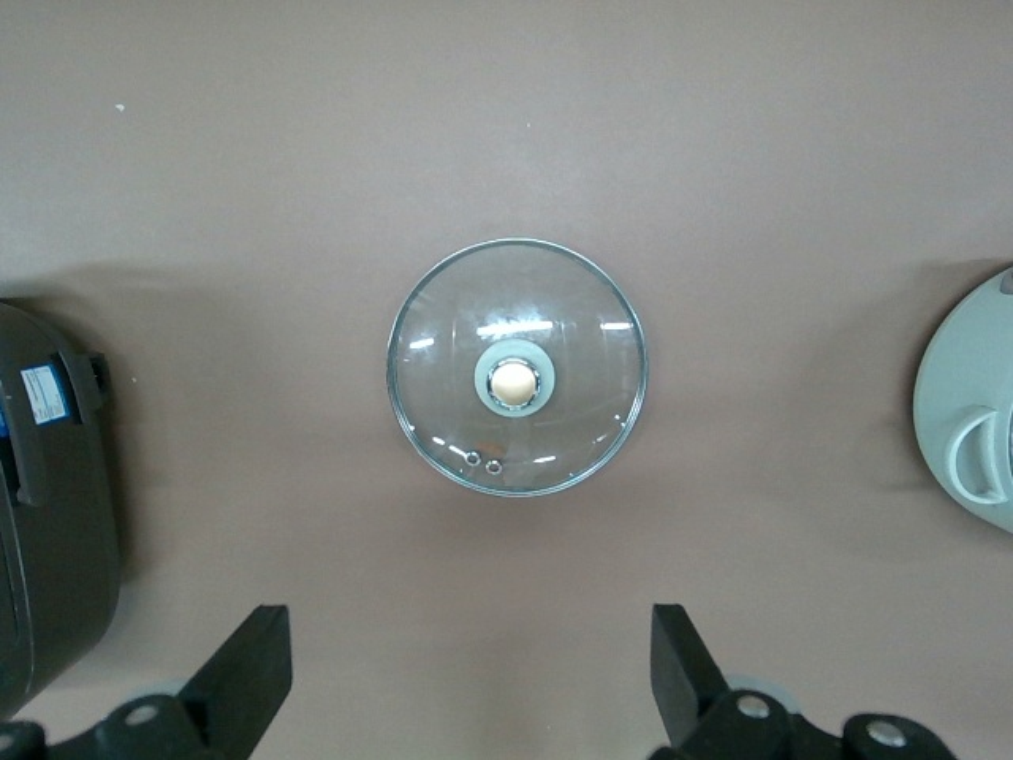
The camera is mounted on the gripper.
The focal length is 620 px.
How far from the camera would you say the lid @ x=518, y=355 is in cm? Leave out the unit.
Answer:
53.9
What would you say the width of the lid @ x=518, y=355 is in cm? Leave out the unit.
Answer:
23.5
